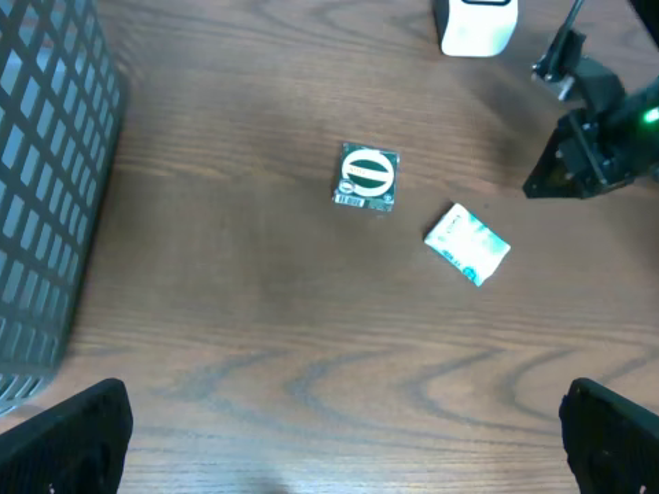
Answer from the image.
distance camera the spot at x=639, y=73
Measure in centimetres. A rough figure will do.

60 cm

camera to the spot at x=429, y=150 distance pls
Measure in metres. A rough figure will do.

0.52 m

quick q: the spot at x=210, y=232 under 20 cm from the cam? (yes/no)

no

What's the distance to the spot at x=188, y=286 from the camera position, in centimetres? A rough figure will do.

44 cm

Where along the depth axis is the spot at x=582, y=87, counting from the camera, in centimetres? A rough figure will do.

35 cm

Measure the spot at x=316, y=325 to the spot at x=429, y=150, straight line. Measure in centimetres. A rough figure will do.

25 cm

